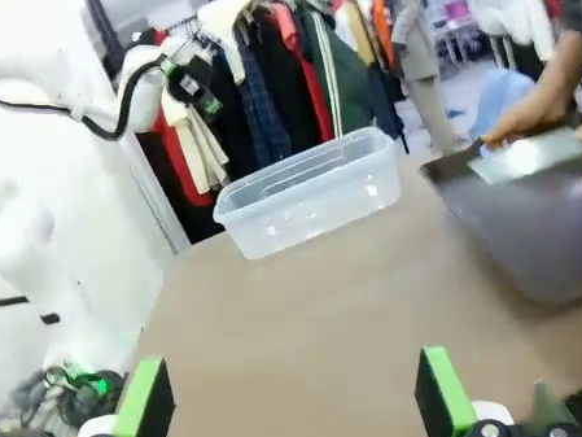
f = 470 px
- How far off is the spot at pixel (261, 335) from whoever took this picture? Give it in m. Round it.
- 0.58 m.
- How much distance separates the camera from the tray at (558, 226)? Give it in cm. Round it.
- 40 cm.
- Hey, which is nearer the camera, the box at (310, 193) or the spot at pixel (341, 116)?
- The box at (310, 193).
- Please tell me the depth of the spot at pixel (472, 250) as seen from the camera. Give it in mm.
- 554 mm.
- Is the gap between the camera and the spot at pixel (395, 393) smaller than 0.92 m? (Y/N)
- Y.
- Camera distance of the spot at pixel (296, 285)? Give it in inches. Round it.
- 26 in.
